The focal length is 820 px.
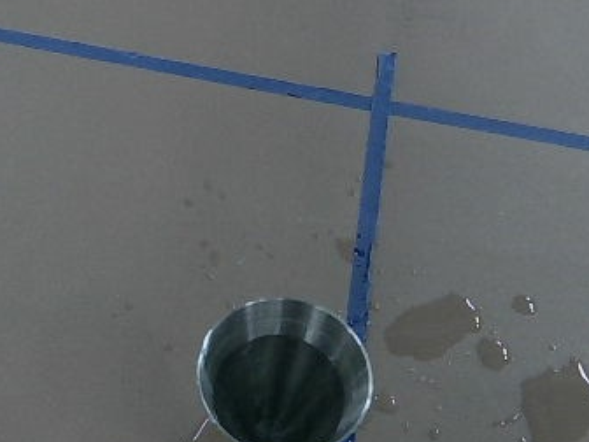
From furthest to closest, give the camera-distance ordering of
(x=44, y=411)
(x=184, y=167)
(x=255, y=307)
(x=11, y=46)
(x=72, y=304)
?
(x=11, y=46)
(x=184, y=167)
(x=72, y=304)
(x=44, y=411)
(x=255, y=307)

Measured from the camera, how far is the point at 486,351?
0.36m

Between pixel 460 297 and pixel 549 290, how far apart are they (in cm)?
4.4

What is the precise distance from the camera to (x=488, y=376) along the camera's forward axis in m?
0.35

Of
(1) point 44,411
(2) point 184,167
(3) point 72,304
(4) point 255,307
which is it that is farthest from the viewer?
(2) point 184,167

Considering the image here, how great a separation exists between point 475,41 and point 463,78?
31 millimetres

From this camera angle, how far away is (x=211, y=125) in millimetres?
418

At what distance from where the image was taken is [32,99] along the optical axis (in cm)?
41.4

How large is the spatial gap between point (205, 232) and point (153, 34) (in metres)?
0.13

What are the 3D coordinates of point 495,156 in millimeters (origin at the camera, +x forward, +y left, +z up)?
(427, -104, 33)

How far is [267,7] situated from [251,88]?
0.207ft

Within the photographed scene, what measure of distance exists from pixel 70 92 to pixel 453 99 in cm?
20.2

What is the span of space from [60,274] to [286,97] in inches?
6.04

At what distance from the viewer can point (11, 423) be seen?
31.8 centimetres

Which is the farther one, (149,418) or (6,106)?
(6,106)

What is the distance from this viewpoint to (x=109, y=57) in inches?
17.20

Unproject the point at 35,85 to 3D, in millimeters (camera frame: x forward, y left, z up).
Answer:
(420, 133, 70)

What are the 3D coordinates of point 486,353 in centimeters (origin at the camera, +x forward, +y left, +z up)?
(36.1, -8.5, -5.9)

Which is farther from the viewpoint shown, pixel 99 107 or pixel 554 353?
pixel 99 107

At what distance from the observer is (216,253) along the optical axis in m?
0.37

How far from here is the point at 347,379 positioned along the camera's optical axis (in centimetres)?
23.1

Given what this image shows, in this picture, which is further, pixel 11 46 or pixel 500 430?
pixel 11 46

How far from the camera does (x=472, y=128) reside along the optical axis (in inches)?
17.19
